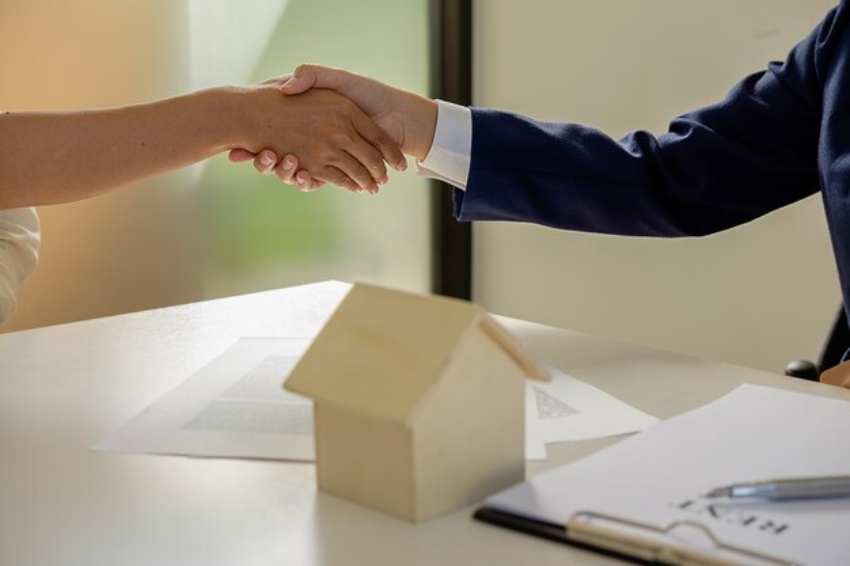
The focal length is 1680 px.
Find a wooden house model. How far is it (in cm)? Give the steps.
Location: (416, 403)
Edge pixels: (323, 330), (516, 482)
Apparent span = sqrt((516 - 323)^2 + (482 - 330)^2) = 246 px
Physical span: about 14.1 cm
Depth = focal length * physical span / apparent span = 1680 * 14.1 / 246 = 96.3 cm
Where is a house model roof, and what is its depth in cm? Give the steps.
Location: (391, 349)
Edge pixels: (288, 379), (500, 327)
Apparent span = sqrt((500 - 288)^2 + (379 - 327)^2) = 218 px
Physical span: about 12.5 cm
Depth = focal length * physical span / apparent span = 1680 * 12.5 / 218 = 96.3 cm
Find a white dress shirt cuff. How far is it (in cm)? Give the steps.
Location: (450, 145)
Edge pixels: (444, 181), (456, 105)
Apparent span = sqrt((456 - 444)^2 + (181 - 105)^2) = 77 px
Physical span: about 6.7 cm
Depth = focal length * physical span / apparent span = 1680 * 6.7 / 77 = 146.2 cm
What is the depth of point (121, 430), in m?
1.11
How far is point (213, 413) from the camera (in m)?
1.13
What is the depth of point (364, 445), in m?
0.97
